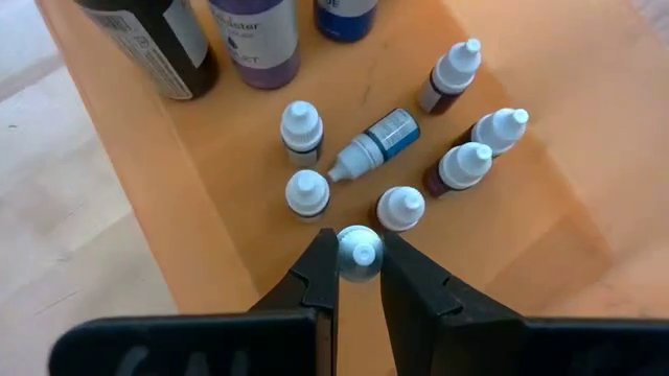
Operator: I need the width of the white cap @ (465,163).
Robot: I'd estimate 2.3 centimetres.
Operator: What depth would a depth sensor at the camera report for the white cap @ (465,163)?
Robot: Close to 13.2 centimetres.
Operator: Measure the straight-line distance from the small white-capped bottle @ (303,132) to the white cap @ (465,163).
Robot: Somewhere around 6.4 centimetres.
